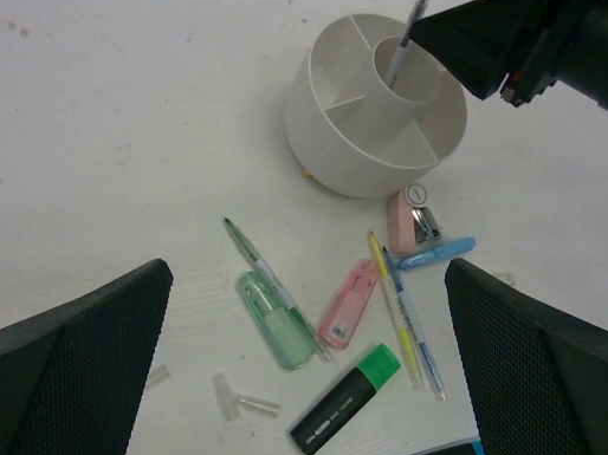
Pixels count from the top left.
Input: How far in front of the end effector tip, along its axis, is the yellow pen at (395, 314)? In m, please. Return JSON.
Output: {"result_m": 0.130}
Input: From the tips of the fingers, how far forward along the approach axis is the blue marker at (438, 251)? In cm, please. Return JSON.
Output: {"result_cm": 18.4}
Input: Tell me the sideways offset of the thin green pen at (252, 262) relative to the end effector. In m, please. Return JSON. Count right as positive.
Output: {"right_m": -0.053}
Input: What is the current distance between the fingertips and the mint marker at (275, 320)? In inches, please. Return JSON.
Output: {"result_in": 8.9}
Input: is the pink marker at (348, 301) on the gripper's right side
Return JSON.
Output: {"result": true}
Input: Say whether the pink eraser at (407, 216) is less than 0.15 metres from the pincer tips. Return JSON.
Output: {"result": false}
